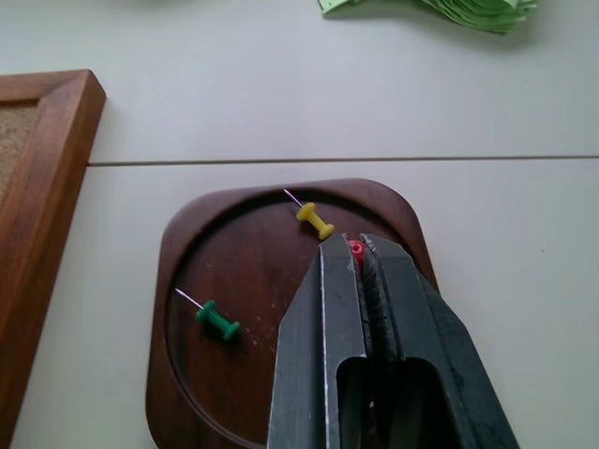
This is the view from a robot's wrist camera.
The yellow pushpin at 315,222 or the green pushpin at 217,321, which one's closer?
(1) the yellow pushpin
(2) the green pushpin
2
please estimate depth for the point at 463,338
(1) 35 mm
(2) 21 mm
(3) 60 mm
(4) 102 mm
3
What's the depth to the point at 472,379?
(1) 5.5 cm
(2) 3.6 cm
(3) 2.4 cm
1
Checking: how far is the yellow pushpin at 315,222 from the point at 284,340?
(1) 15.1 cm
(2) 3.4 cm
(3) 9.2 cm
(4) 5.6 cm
3
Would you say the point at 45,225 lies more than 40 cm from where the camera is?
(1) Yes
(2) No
2
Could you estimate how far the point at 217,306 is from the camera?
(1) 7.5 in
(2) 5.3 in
2
